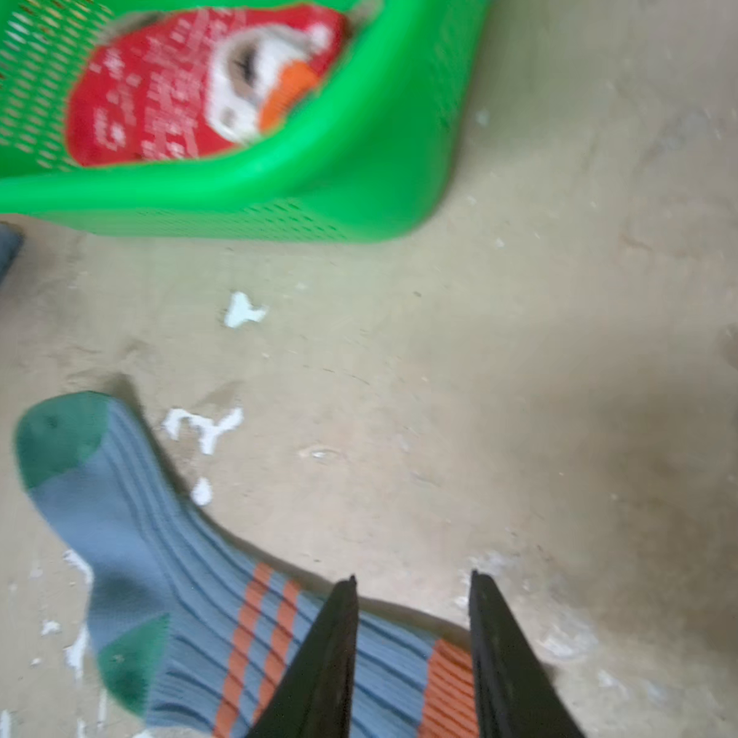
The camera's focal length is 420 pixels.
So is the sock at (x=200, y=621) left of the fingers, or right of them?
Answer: Left.
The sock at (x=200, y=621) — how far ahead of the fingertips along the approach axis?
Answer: 6.2 centimetres in the pointing direction.
